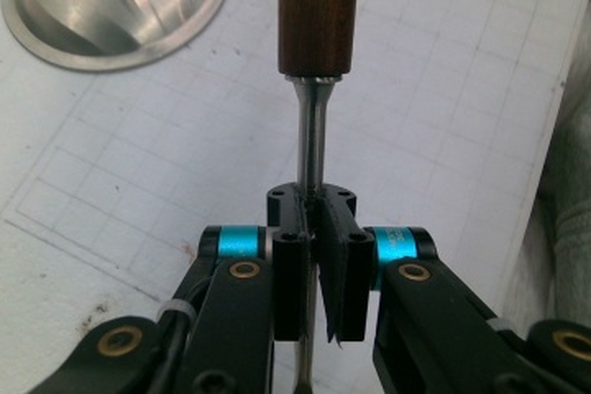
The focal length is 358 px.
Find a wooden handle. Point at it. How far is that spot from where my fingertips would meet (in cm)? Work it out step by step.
Where the fingertips would meet: at (304, 220), depth ≈ 11.4 cm
Wooden handle: at (317, 37), depth ≈ 8.8 cm
Forward = object depth - fingertip depth = 8.8 - 11.4 = -2.6 cm
Right of the fingertips ≈ 0.1 cm
Down from the fingertips ≈ -4.7 cm
Total distance = sqrt(forward^2 + right^2 + down^2) = sqrt((-2.6)^2 + 0.1^2 + (-4.7)^2) = 5.4 cm
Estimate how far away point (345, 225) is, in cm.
8.3
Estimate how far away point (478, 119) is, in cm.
19.4
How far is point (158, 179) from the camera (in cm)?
18.8
